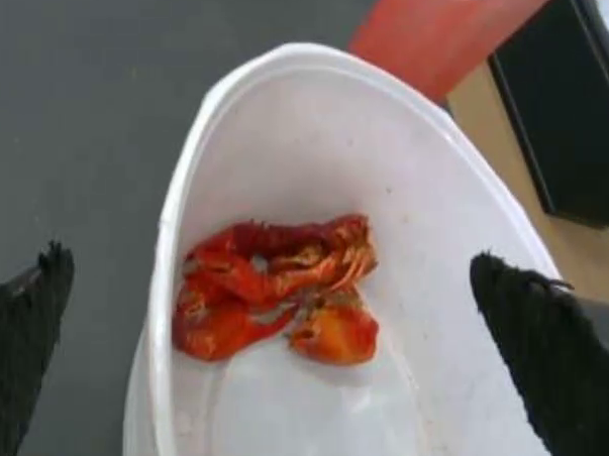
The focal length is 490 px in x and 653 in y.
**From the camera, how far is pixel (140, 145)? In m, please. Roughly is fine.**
0.27 m from the camera.

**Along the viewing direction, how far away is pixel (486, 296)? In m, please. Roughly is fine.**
The camera is 0.13 m from pixel (486, 296).

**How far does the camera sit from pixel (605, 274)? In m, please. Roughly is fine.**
The camera is 0.55 m from pixel (605, 274).

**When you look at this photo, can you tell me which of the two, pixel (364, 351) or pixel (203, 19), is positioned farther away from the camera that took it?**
Pixel (203, 19) is further away.

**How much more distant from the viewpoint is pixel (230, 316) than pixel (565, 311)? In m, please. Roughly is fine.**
0.14 m.

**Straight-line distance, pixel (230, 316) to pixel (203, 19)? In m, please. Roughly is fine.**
Close to 0.18 m.

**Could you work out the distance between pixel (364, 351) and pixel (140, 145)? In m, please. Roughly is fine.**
Approximately 0.15 m.

